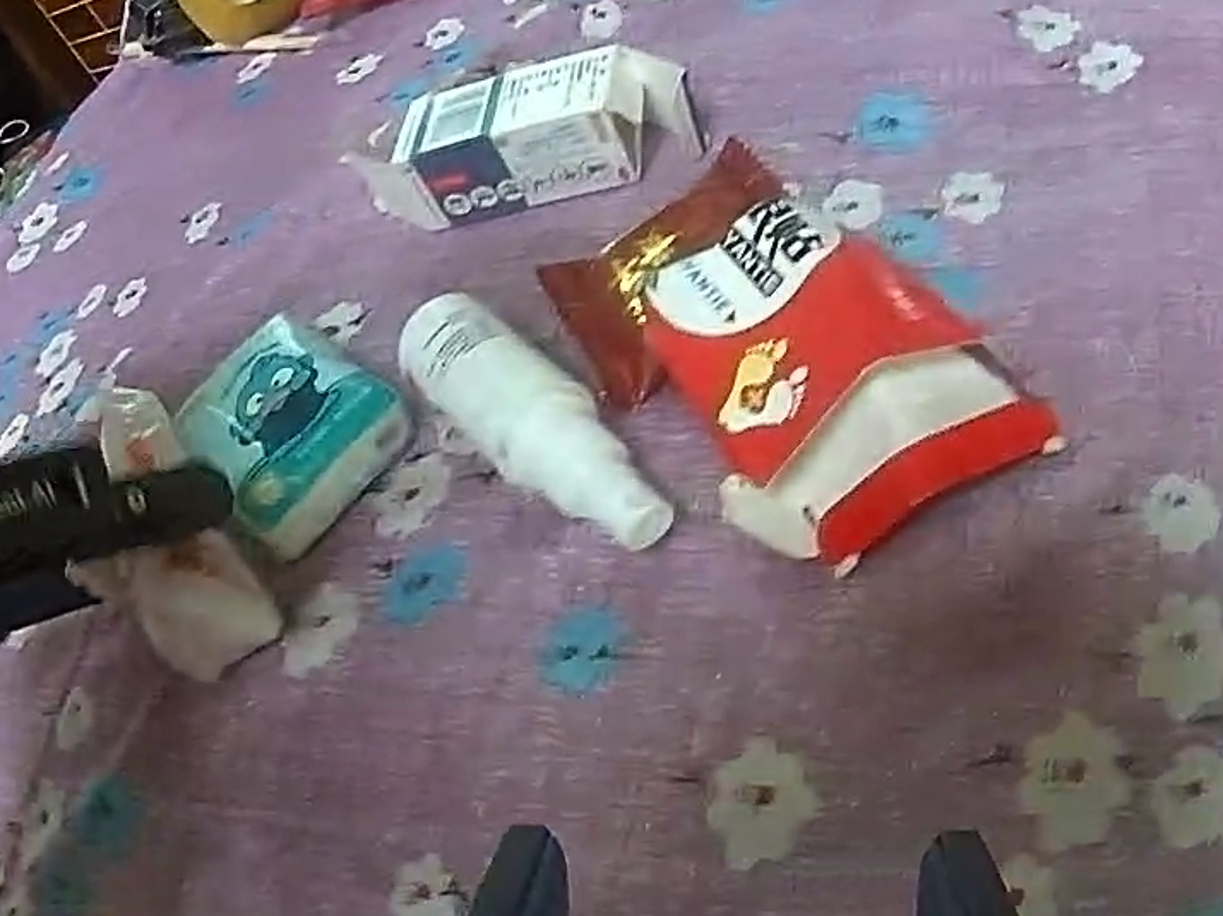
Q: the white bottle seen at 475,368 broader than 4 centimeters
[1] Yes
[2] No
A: 2
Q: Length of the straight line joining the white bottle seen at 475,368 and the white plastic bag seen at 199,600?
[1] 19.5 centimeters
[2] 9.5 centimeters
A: 2
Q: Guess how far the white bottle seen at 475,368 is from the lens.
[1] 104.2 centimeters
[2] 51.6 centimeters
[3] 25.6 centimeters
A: 3
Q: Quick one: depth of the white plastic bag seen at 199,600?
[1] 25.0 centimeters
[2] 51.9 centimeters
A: 1
